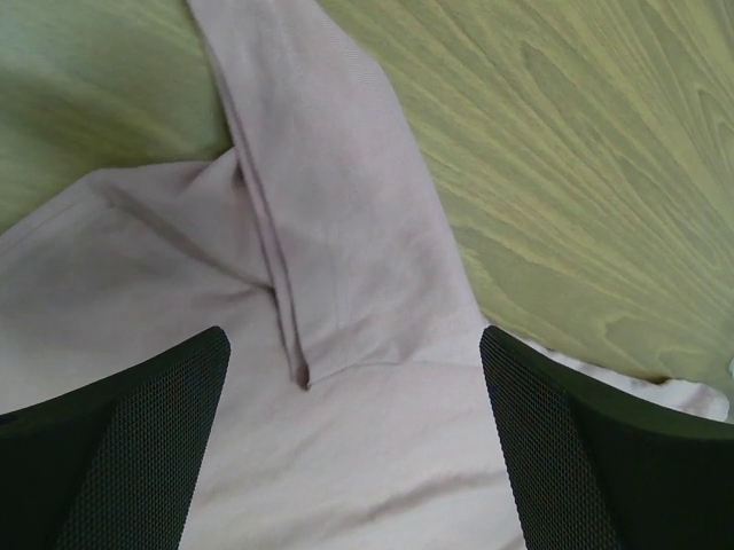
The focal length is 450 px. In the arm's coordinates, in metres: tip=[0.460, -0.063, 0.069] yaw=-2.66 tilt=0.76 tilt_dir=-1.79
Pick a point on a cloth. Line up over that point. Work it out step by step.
Cloth: at (306, 243)
Going straight down, the gripper lands at: (292, 285)
Gap right in the picture ≈ 0.008 m
Gap up in the picture ≈ 0.017 m
Picture right, in the arm's axes = (cos(yaw), sin(yaw)) = (cos(-2.66), sin(-2.66)) = (-0.886, -0.463)
Picture up, in the arm's axes = (-sin(yaw), cos(yaw)) = (0.463, -0.886)
Move = gap right × picture right + gap up × picture up = 0.008 × (-0.886, -0.463) + 0.017 × (0.463, -0.886) = (0.001, -0.019) m
New position = tip + move = (0.460, -0.063) + (0.001, -0.019) = (0.461, -0.082) m
Length of the move = √(0.001² + (-0.019)²) = 0.019 m
Lined up before moving (within 0.02 m)? 0.019 < 0.02, so yes
